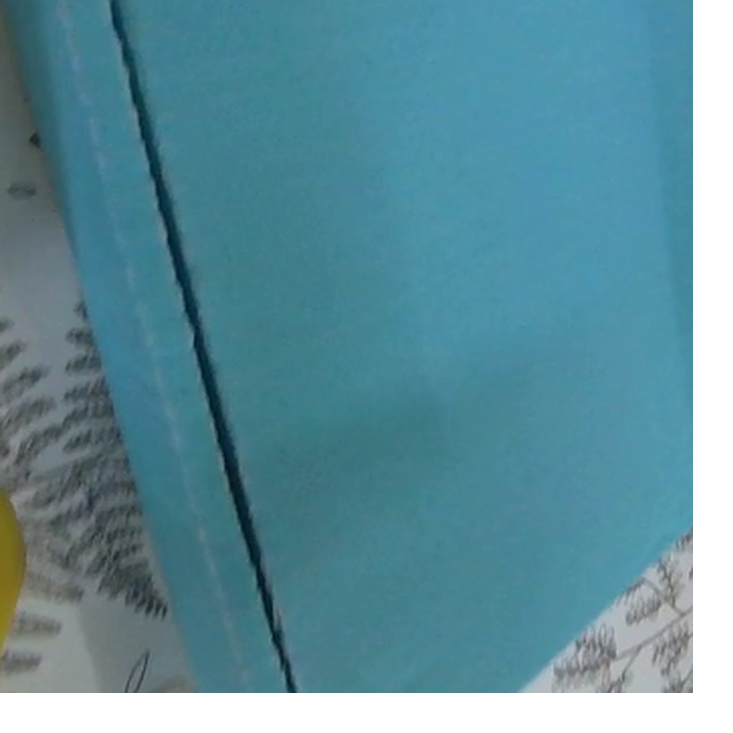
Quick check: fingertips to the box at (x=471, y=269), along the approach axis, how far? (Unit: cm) 3.6
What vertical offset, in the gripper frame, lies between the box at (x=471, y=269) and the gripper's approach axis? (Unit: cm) 1.4 up
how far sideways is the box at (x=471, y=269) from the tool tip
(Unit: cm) 1.0 to the right
